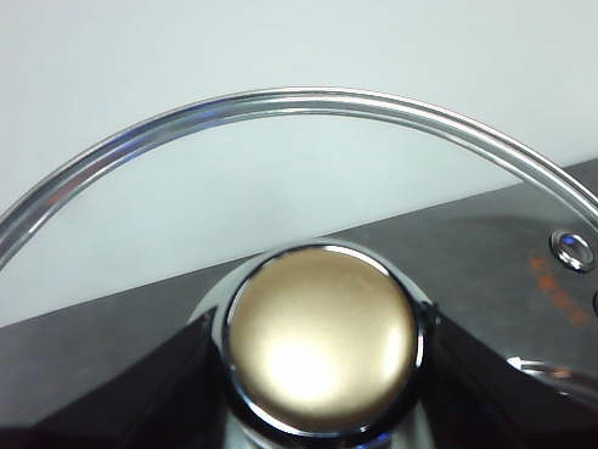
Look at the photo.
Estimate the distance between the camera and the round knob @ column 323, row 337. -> That's 9.8 cm.
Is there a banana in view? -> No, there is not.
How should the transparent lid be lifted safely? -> It should be grasped firmly by its central knob and raised slowly, keeping it level.
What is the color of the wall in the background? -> White or pale grey.
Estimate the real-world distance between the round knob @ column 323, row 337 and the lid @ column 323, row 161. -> 71.1 cm
